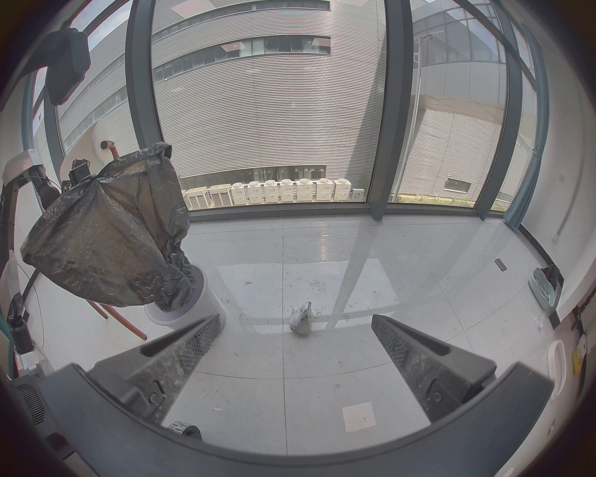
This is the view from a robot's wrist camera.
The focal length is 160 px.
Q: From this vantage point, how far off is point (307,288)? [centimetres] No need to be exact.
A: 69 centimetres
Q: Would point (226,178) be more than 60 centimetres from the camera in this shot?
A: yep
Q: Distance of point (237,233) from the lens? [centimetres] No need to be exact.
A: 99 centimetres
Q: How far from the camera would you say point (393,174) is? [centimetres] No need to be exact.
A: 89 centimetres
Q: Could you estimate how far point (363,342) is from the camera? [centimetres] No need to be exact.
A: 51 centimetres
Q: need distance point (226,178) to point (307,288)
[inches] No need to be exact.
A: 35 inches
